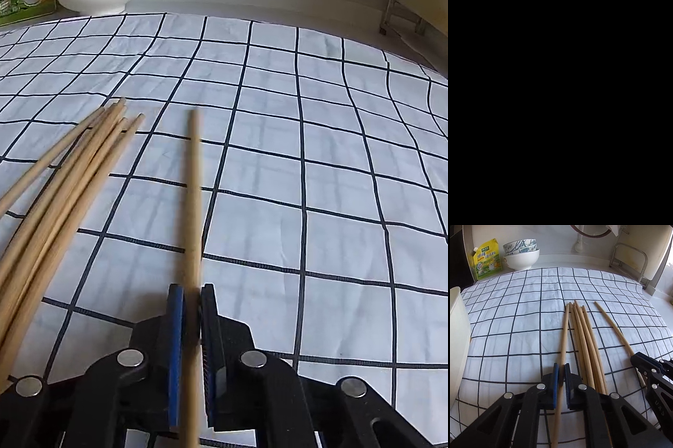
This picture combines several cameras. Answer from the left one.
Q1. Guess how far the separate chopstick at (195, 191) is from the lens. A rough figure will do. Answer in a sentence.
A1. The separate chopstick at (195, 191) is at a depth of 16 cm.

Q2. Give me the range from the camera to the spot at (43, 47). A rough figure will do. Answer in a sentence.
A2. The distance between the lens and the spot at (43, 47) is 27 cm.

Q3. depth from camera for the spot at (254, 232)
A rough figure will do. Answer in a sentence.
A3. In this image, the depth of the spot at (254, 232) is roughly 15 cm.

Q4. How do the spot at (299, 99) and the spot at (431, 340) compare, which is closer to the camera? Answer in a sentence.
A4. Between the spot at (299, 99) and the spot at (431, 340), the lens is nearest to the spot at (431, 340).

